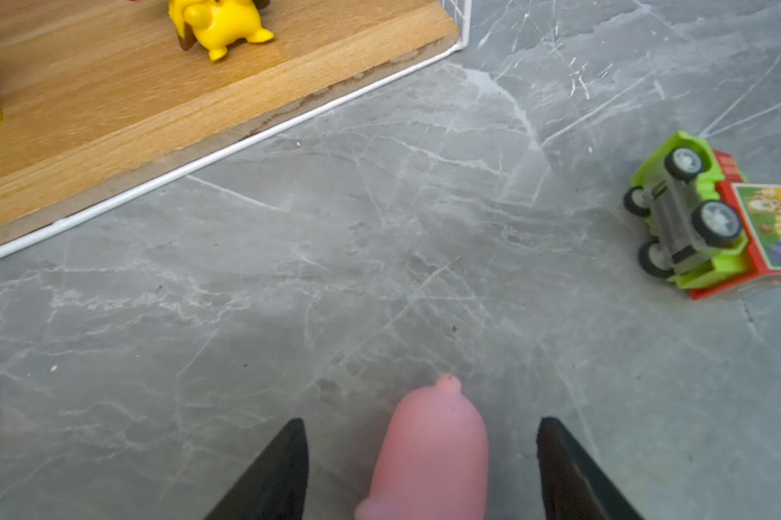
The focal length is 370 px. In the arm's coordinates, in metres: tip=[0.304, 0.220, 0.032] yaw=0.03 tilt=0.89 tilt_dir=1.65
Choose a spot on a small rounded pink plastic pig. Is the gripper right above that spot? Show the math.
Small rounded pink plastic pig: pixel (421, 513)
Where the gripper would land: (417, 435)
Gap right in the picture ≈ 0.002 m
Gap up in the picture ≈ -0.015 m
Picture right, in the arm's axes = (cos(yaw), sin(yaw)) = (cos(0.03), sin(0.03)) = (1.000, 0.030)
Picture up, in the arm's axes = (-sin(yaw), cos(yaw)) = (-0.030, 1.000)
Move = gap right × picture right + gap up × picture up = 0.002 × (1.000, 0.030) + (-0.015) × (-0.030, 1.000) = (0.002, -0.015) m
Target = tip + move = (0.304, 0.220) + (0.002, -0.015) = (0.306, 0.205) m
Distance to move = √(0.002² + (-0.015)²) = 0.015 m
Lined up (within 0.02 m)? 0.015 < 0.02, so yes
